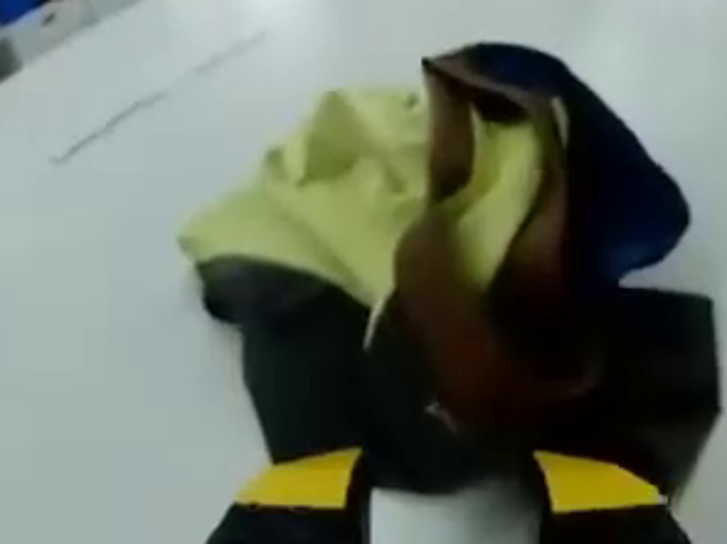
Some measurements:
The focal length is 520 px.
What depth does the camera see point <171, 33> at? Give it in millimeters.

about 666 millimeters

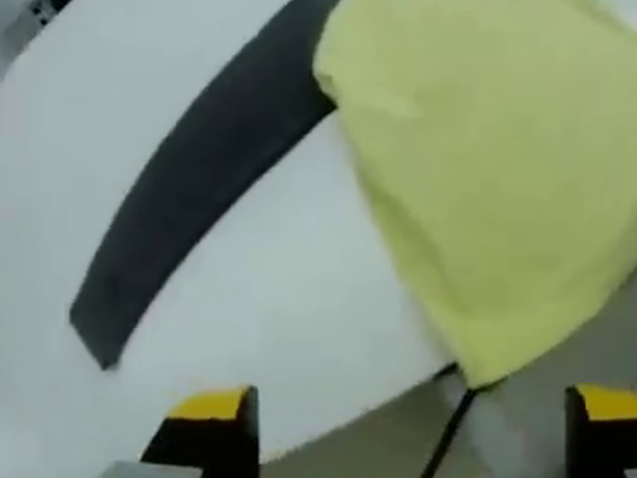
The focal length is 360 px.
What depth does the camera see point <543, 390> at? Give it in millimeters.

about 176 millimeters

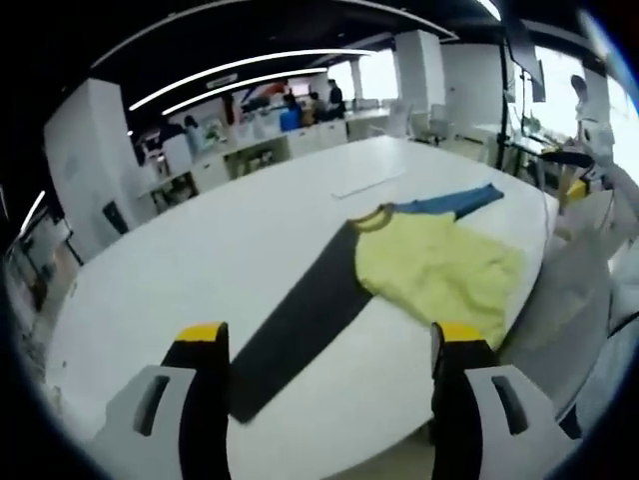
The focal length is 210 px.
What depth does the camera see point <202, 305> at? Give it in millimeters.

about 376 millimeters

